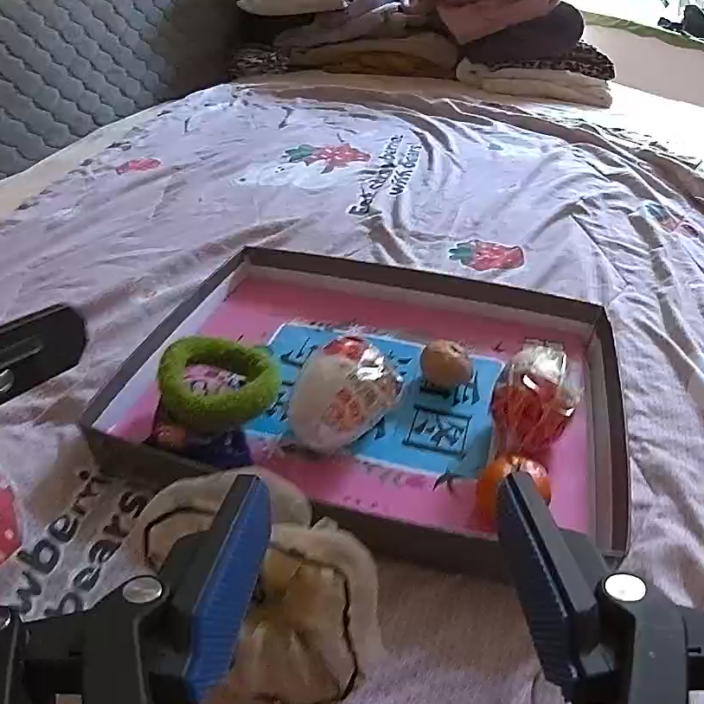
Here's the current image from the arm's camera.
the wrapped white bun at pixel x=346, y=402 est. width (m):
0.068
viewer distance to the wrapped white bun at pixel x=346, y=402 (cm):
27.7
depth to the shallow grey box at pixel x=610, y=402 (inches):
12.5
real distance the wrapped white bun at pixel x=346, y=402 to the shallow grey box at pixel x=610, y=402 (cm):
16.8
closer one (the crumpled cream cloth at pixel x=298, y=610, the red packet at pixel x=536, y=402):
crumpled cream cloth
